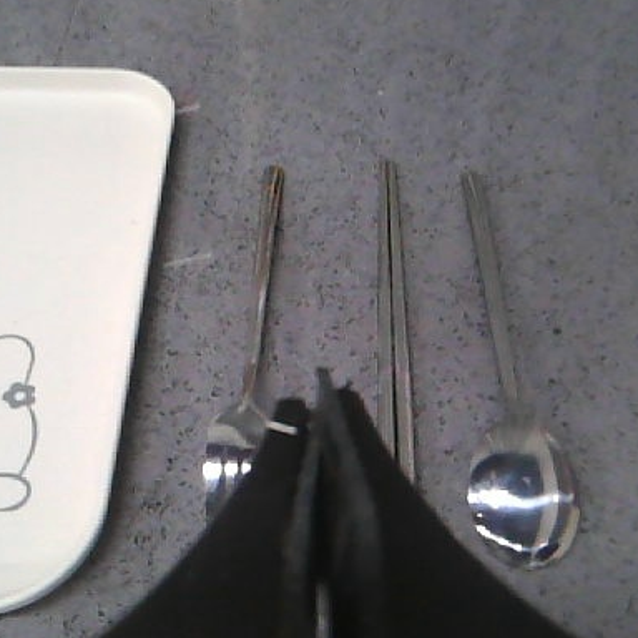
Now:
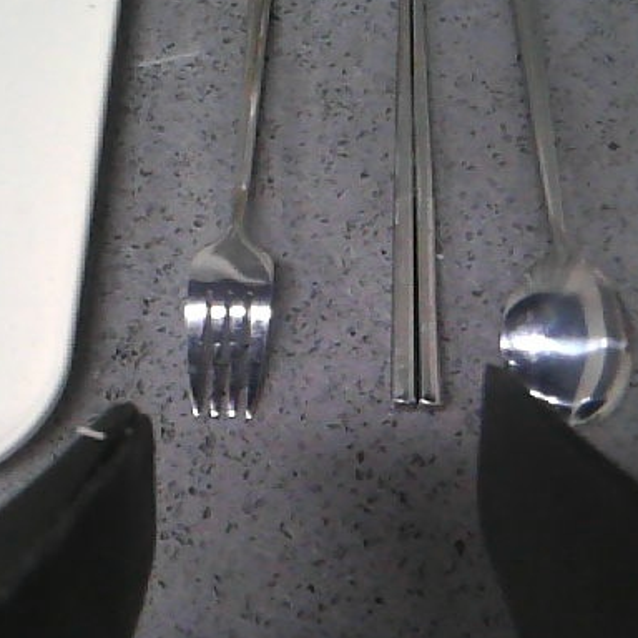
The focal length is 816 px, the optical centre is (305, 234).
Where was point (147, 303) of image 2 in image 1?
[170, 461]
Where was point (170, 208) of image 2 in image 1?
[191, 381]
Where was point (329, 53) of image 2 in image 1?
[323, 257]
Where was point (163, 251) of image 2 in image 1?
[185, 417]
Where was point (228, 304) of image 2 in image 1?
[240, 461]
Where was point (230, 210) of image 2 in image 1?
[241, 382]
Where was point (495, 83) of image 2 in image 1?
[458, 281]
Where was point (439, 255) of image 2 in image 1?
[415, 419]
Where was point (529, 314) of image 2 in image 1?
[492, 472]
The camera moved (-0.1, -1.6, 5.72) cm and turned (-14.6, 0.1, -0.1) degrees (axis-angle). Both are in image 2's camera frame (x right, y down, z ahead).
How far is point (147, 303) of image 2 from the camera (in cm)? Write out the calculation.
Same point in image 1: (170, 461)
Lens distortion: small
With the camera's turn undone = (170, 461) rotated by (14.6, -0.1, 0.1) degrees = (173, 247)
Shift in y = 247 - 303 = -56 px
Pixels from centre = 247 - 234 = 13 px
Depth = (focal length · move down - pixels from centre · move ahead) / shift = (816 · (-1.6) - 13 · 5.72) / (-56) = (-1305.6 - 74.36) / (-56) = -1379.96 / (-56) = 24.6 cm
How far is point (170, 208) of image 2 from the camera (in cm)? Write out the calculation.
Same point in image 1: (191, 381)
Lens distortion: small
With the camera's turn undone = (191, 381) rotated by (14.6, -0.1, 0.1) degrees = (191, 171)
Shift in y = 171 - 208 = -37 px
Pixels from centre = 171 - 234 = -63 px
Depth = (focal length · move down - pixels from centre · move ahead) / shift = (816 · (-1.6) - (-63) · 5.72) / (-37) = (-1305.6 - (-360.36)) / (-37) = -945.24 / (-37) = 25.5 cm
